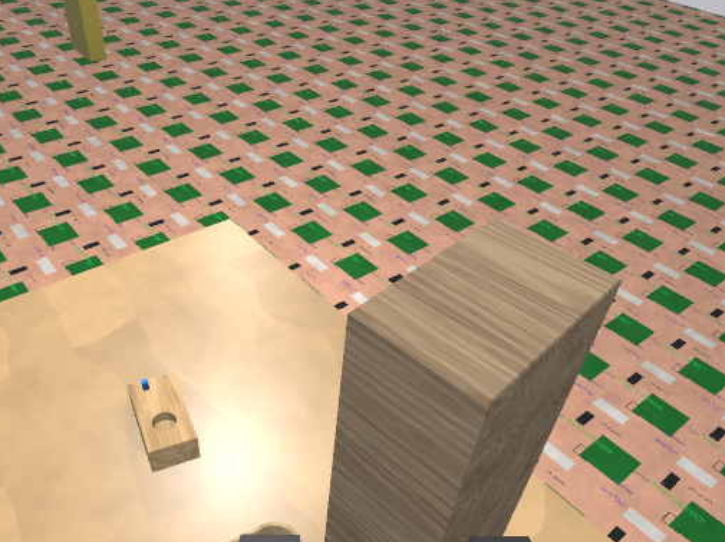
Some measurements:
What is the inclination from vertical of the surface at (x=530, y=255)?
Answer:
90 degrees
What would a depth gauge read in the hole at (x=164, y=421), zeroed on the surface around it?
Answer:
0.008m
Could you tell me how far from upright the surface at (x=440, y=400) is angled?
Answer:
0 degrees
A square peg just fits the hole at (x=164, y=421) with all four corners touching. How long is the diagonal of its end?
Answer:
0.017m
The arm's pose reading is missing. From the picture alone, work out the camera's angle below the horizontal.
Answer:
37 degrees
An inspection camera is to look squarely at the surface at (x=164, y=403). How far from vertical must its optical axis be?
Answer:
0 degrees
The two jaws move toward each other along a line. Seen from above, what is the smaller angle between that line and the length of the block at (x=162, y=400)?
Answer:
65 degrees
